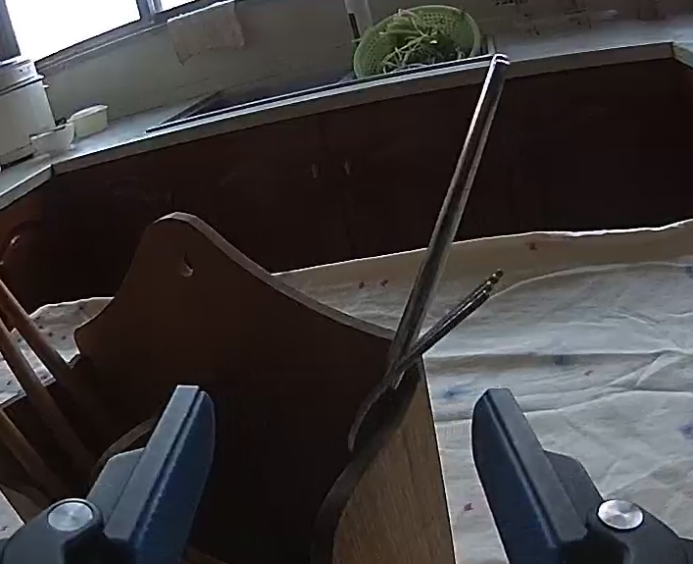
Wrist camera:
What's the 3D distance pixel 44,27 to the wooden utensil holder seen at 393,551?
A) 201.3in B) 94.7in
B) 94.7in
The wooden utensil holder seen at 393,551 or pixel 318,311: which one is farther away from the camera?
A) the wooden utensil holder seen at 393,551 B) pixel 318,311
B) pixel 318,311
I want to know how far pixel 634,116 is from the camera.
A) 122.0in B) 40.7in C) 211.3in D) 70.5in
B) 40.7in
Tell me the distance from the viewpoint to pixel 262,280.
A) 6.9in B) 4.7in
A) 6.9in
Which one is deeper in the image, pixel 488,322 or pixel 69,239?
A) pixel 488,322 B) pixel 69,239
B) pixel 69,239
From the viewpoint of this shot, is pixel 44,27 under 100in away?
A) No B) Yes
B) Yes
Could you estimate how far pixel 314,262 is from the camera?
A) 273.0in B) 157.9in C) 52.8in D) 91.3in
C) 52.8in
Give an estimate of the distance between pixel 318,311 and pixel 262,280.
0.7in
